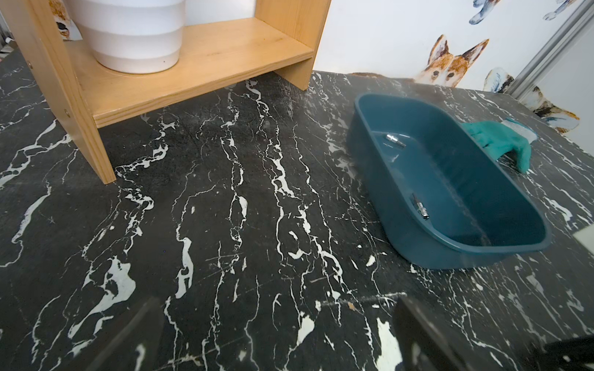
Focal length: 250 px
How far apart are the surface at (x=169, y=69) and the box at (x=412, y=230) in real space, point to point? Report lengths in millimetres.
approximately 313 mm
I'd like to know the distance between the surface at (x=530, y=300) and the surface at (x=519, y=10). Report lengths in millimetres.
approximately 618 mm
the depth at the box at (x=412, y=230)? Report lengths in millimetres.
approximately 251 mm
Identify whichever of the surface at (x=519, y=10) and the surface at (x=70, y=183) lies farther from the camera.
the surface at (x=519, y=10)
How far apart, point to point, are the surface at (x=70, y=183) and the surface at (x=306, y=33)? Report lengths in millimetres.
approximately 386 mm
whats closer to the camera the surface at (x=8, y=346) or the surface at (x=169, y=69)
the surface at (x=8, y=346)
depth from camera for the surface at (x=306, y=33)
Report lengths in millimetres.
approximately 409 mm
